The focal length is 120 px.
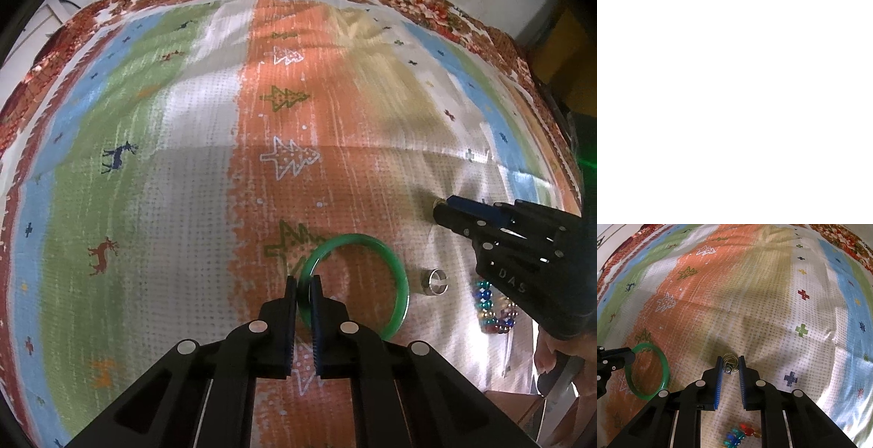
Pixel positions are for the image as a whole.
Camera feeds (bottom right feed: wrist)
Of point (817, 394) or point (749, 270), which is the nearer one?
point (817, 394)

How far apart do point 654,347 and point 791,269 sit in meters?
0.240

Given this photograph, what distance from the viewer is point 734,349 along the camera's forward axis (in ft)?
0.418

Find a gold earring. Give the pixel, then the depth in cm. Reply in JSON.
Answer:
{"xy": [731, 360], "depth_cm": 12.3}

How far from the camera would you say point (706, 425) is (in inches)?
3.88

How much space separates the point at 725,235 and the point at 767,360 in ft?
0.969

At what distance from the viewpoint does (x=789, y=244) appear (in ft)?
0.675

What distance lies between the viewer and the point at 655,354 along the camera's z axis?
13.0cm

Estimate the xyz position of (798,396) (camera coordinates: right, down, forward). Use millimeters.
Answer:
(41, 39, 64)

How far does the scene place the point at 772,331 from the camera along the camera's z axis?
13.0 centimetres

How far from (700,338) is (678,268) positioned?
0.508 ft

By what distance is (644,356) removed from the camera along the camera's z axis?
0.129m

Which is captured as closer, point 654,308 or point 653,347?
point 653,347

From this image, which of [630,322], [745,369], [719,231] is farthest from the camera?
[719,231]

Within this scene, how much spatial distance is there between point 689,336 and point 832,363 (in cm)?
17.8

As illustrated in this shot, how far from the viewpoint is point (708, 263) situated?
0.603ft

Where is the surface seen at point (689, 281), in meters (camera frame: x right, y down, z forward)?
(-0.071, -0.086, 0.169)

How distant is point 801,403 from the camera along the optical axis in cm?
5.8
